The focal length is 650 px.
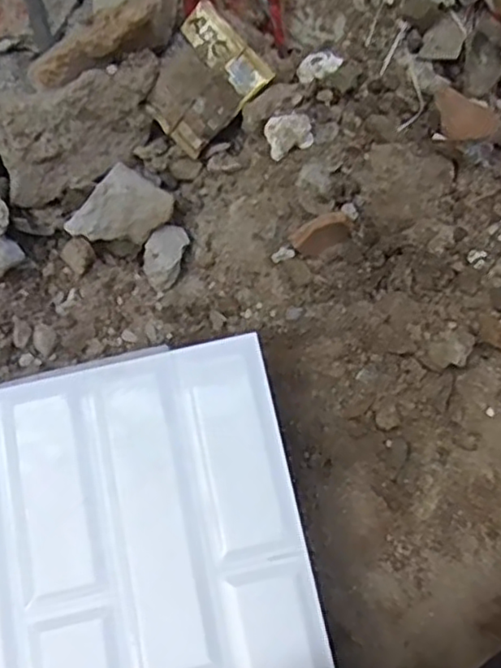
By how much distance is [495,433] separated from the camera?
599mm

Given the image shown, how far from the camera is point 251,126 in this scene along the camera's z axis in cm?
59.3

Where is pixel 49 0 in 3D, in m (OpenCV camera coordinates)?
(-0.201, -0.332, 0.673)

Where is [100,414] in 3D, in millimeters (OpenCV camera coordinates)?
(-123, 66, 537)

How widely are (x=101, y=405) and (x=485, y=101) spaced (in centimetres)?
44.2

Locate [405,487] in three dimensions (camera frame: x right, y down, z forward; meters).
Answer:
(0.145, 0.144, 0.601)

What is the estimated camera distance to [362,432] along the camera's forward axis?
24.16 inches

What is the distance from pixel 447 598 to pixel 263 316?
1.003 feet

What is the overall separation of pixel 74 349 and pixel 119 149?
19.5 centimetres

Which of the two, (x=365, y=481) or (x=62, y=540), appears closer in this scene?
(x=62, y=540)

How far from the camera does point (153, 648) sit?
48.1 centimetres

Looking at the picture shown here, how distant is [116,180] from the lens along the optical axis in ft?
1.944

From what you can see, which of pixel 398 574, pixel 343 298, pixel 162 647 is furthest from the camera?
pixel 343 298

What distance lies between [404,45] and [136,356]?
0.363m

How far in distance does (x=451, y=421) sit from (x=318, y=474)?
0.447ft

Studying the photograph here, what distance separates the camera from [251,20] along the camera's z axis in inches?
23.55

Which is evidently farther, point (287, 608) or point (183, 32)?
point (183, 32)

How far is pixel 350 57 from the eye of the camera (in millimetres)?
589

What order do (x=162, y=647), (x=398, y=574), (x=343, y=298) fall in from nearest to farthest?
(x=162, y=647)
(x=398, y=574)
(x=343, y=298)

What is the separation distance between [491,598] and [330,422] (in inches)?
8.16

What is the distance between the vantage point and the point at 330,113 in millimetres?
582

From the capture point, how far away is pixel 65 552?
0.505m
